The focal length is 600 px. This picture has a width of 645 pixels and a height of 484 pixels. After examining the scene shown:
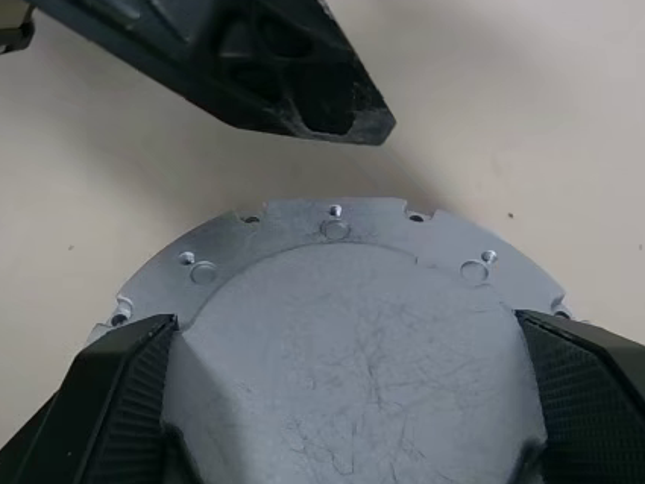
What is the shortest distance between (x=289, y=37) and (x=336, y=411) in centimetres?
5.6

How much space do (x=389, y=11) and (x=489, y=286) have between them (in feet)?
0.38

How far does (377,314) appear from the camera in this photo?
0.10 meters

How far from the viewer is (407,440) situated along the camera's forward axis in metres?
0.09

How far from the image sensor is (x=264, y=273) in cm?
10.0

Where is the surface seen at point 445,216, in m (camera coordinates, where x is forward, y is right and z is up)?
(0.116, 0.023, 0.005)

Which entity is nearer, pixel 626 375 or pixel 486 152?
pixel 626 375

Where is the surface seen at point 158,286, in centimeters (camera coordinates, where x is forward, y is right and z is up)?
(10.2, -2.9, -0.8)

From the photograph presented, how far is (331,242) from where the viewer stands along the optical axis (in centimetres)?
10.6

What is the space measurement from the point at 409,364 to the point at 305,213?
0.04 meters

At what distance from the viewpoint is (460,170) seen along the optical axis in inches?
6.28

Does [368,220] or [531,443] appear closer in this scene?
[531,443]

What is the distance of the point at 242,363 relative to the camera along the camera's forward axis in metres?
0.09

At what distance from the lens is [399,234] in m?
0.11

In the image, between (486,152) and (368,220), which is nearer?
(368,220)

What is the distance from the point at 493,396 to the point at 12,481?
0.07m

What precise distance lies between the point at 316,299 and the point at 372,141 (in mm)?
32

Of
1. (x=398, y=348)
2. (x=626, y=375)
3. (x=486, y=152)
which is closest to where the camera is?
(x=626, y=375)

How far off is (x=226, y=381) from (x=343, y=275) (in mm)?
26

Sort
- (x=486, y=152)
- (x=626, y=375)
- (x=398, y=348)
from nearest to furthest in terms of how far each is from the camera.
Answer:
1. (x=626, y=375)
2. (x=398, y=348)
3. (x=486, y=152)

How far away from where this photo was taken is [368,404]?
0.09m

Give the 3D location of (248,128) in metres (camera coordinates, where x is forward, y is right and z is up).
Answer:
(0.101, -0.013, 0.019)

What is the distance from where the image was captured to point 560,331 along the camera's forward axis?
0.291 ft
